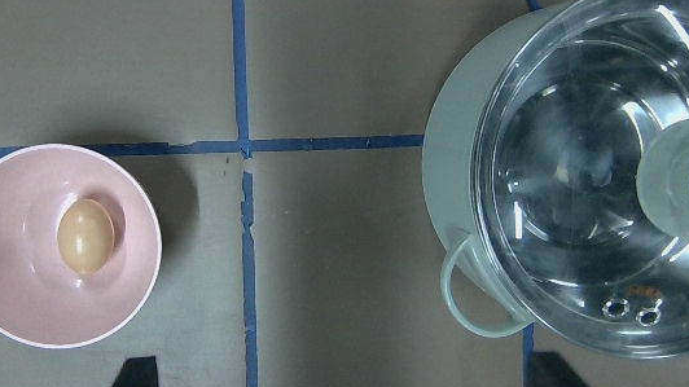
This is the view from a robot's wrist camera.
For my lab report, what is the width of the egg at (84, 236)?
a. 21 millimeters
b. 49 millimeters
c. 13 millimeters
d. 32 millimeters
b
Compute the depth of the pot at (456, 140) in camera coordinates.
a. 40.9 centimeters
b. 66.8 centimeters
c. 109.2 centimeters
a
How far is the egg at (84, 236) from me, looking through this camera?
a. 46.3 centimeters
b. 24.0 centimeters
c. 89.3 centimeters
a
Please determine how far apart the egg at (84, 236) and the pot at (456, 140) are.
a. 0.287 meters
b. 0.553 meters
a
